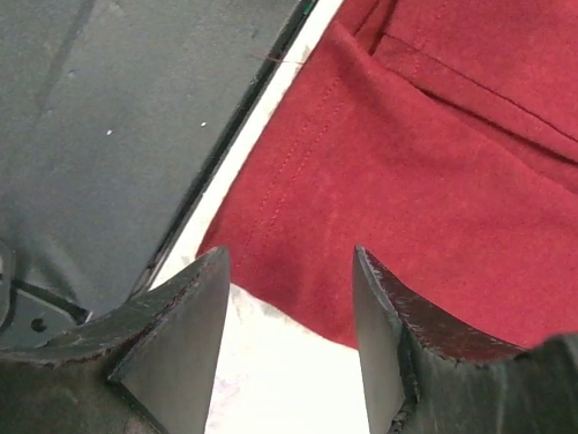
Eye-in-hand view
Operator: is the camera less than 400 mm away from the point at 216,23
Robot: yes
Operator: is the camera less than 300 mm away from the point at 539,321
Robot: yes
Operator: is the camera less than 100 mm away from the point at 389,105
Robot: no
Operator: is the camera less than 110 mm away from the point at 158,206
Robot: no
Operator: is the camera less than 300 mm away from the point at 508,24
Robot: yes
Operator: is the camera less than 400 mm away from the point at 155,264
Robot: yes
